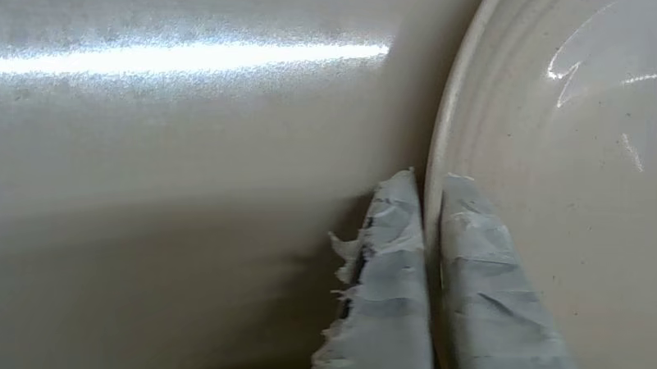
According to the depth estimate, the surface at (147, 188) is 12.5 cm from the camera.
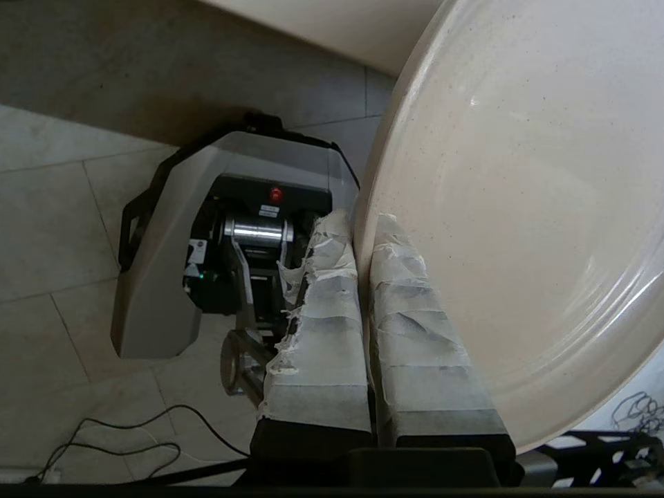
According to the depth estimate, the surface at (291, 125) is 116.8 cm from the camera.
